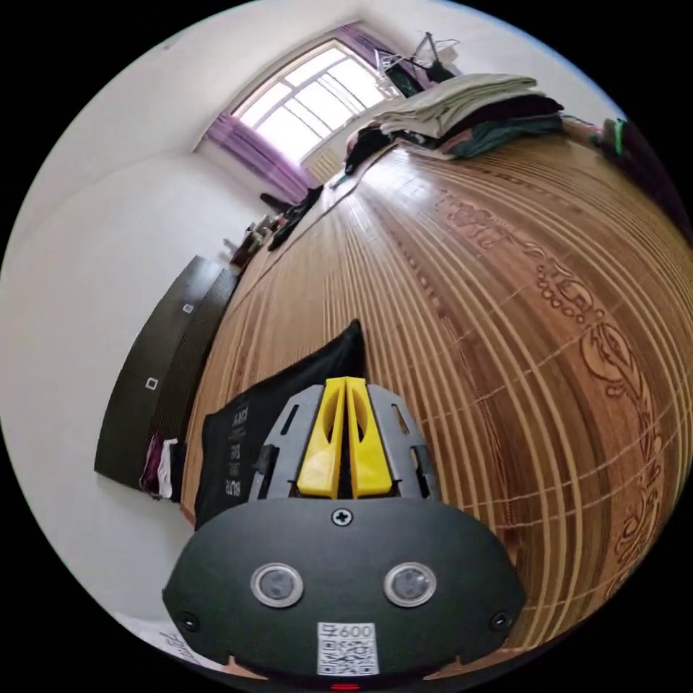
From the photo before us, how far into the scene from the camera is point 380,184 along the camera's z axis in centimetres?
55.3

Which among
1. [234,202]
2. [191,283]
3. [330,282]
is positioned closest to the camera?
[330,282]

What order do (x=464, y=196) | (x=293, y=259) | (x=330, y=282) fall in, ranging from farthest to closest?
(x=293, y=259) → (x=330, y=282) → (x=464, y=196)

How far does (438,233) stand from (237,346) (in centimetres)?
90.7

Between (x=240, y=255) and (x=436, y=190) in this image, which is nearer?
(x=436, y=190)

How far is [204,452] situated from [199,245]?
10.026ft

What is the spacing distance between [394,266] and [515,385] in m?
0.285

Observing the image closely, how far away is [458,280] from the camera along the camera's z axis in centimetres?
23.0

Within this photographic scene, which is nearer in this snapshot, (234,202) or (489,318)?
(489,318)

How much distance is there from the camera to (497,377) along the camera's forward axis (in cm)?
16.3

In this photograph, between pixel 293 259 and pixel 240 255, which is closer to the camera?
pixel 293 259

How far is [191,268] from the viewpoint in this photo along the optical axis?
203.4 centimetres

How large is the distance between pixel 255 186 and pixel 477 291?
5.646 meters

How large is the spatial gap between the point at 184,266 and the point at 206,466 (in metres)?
2.668

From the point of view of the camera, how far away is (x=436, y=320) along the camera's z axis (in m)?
0.242

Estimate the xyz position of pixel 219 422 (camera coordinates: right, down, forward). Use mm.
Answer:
(-488, 242, 673)

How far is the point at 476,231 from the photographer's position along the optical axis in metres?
0.222

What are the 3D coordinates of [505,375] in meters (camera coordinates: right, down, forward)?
(0.146, 0.015, 0.157)

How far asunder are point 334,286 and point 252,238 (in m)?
2.785

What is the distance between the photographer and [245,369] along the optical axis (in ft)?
2.220

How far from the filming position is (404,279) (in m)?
0.315

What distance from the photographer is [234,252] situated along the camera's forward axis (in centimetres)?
265.6

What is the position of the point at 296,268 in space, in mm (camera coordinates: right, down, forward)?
(-202, -350, 744)
